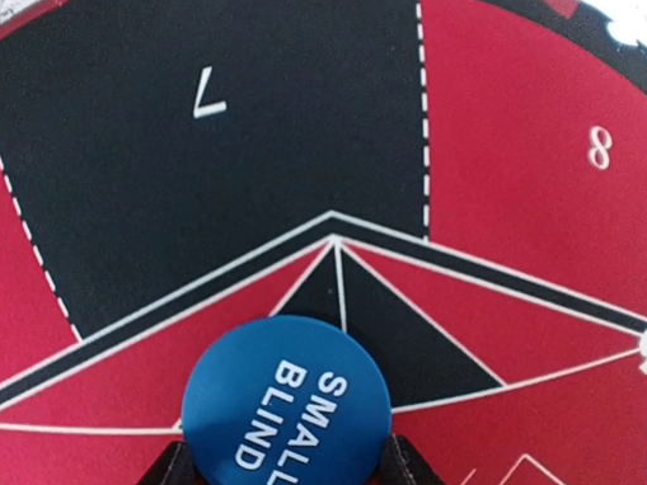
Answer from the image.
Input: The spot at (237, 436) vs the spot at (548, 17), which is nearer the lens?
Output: spot at (237, 436)
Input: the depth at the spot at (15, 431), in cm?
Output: 8.8
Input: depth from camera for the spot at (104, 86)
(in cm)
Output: 10.2
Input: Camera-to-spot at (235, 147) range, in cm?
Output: 10.4
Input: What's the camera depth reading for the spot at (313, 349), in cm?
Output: 9.5
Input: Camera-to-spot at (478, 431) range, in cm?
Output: 10.1
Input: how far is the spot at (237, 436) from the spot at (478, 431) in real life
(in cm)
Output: 6.0
